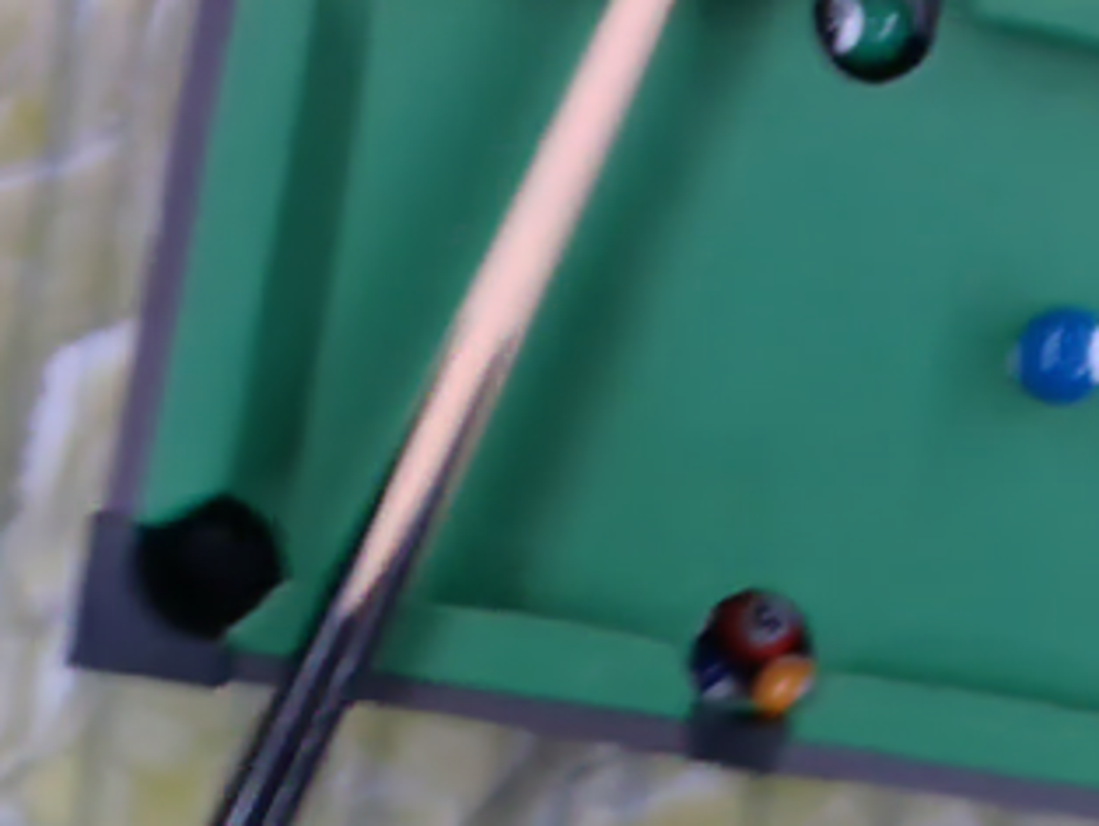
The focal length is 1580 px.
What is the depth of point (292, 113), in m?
0.402
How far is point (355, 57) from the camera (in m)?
0.416
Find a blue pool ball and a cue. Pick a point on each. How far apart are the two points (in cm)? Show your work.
Blue pool ball: pixel (1065, 355), depth: about 41.3 cm
Cue: pixel (264, 799), depth: about 38.8 cm
Gap in the image plane: about 23.3 cm
Depth gap = 41.3 - 38.8 = 2.5 cm
Total distance = sqrt(gap in the image plane^2 + depth gap^2) = sqrt(23.3^2 + 2.5^2) = 23.4 cm
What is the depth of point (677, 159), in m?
0.426
